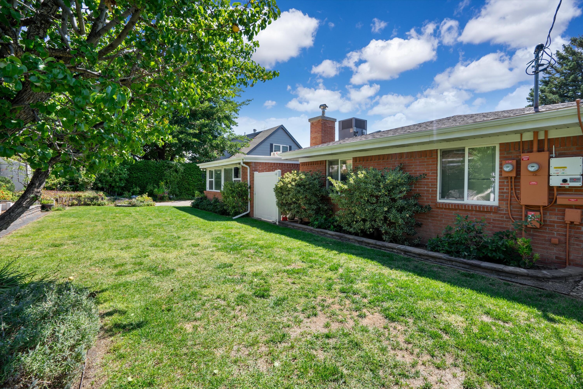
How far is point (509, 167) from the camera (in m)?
5.094
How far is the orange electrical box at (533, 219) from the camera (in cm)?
480.9
